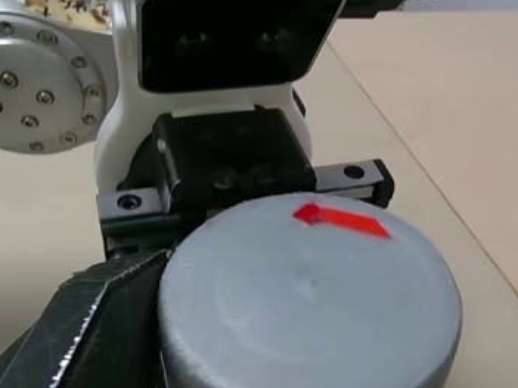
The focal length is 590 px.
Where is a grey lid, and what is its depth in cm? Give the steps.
Location: (310, 335)
Endpoints: (161, 325), (459, 325)
Span in the image = 459 - 161 = 298 px
Real span ~ 4.4 cm
Depth = focal length * real span / span in the image = 590 * 4.4 / 298 = 8.7 cm
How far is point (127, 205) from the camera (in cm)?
14.3
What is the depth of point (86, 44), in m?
0.188
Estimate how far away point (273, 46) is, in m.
0.126
